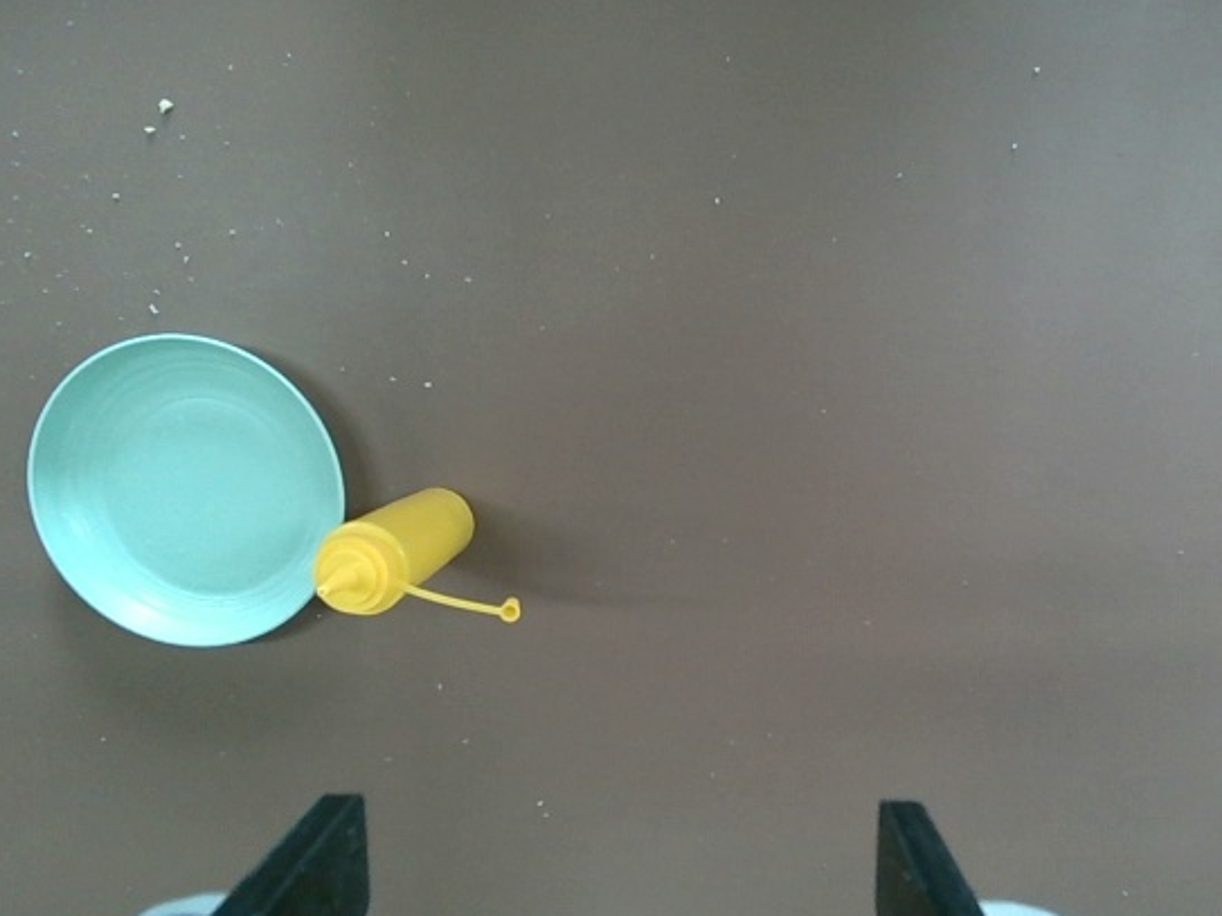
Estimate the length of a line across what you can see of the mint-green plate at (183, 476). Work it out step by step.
Actual size: about 19.5 cm
Opposite edges: (127, 629), (237, 350)
Size in pixels = sqrt((237 - 127)^2 + (629 - 350)^2) = 300 px
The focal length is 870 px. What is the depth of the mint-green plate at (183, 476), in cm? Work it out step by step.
Depth = focal length * actual size / size in pixels = 870 * 19.5 / 300 = 56.5 cm
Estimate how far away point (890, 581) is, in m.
0.578
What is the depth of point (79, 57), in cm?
52.3
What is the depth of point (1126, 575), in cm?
57.9
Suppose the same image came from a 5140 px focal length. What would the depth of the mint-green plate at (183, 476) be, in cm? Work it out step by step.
Depth = focal length * actual size / size in pixels = 5140 * 19.5 / 300 = 334.1 cm
